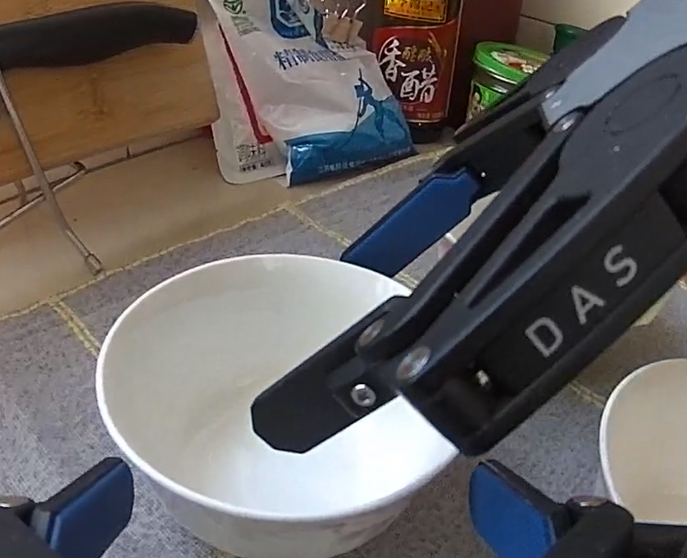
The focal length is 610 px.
Query: Based on this photo, what's the distance between point (530, 392) and point (163, 541)?
[A] 44.7 cm [B] 13.2 cm [C] 7.2 cm [D] 24.3 cm
Result: [B]
Query: Out of point (539, 433) and point (339, 194), which one is the farther away?
[A] point (539, 433) [B] point (339, 194)
Result: [B]
Query: What distance is point (163, 541) from the camera at?
[A] 17.2 cm [B] 25.2 cm
Result: [A]
Query: Length of the straight line joining point (539, 433) and point (602, 72)?
[A] 14.6 cm [B] 21.9 cm [C] 48.9 cm [D] 32.7 cm
Result: [A]
Query: What is the depth value of point (45, 448)?
[A] 6.7 cm [B] 4.0 cm [C] 19.2 cm [D] 11.4 cm
Result: [C]
